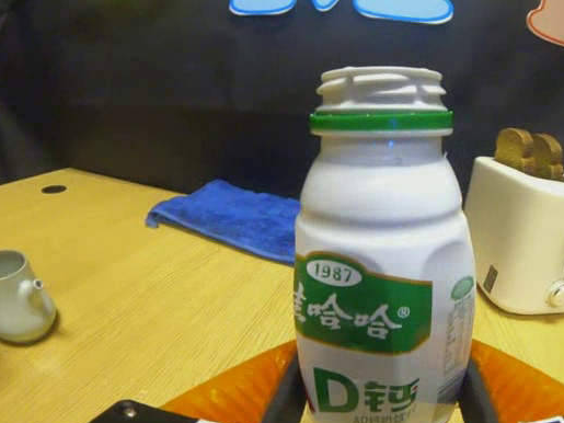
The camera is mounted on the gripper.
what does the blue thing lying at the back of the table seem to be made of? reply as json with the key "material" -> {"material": "fabric"}
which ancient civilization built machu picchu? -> machu picchu was built by the inca.
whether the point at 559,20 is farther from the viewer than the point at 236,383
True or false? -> True.
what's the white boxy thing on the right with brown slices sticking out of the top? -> it's a toaster with bread in it.
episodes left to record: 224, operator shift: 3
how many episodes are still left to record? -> 224 episodes
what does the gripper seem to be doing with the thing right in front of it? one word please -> grasping
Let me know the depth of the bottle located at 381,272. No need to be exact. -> 8 centimeters.
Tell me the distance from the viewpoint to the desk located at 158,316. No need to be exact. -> 30 centimeters.
